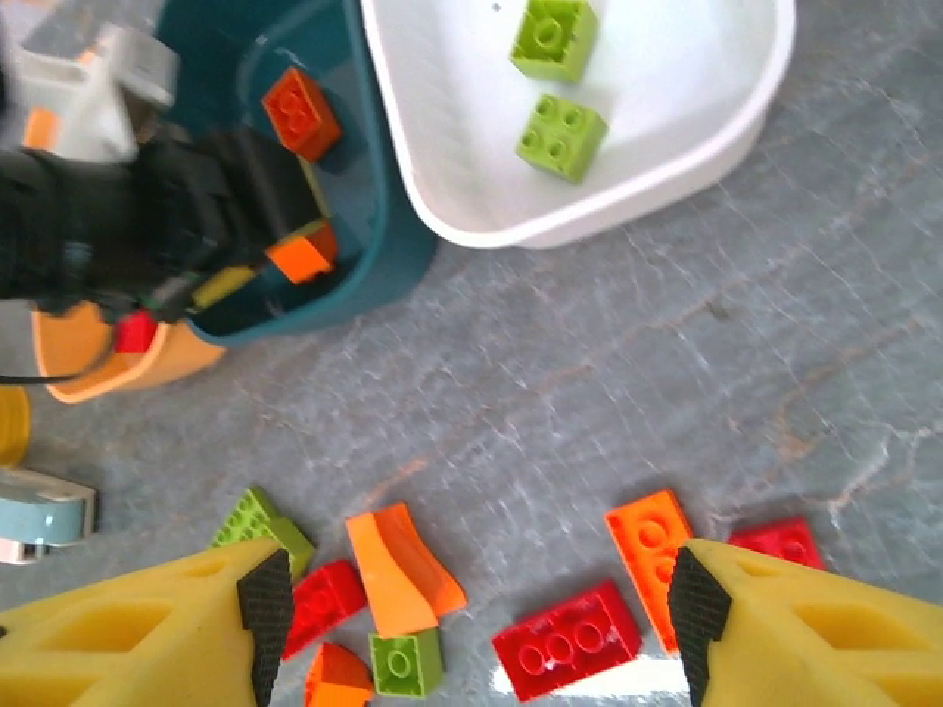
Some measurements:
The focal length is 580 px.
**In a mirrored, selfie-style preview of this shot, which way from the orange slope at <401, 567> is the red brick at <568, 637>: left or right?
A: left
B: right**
A: left

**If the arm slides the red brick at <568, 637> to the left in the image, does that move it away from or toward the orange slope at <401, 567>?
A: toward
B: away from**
A: toward

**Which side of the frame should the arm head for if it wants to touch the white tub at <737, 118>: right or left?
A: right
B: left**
A: right

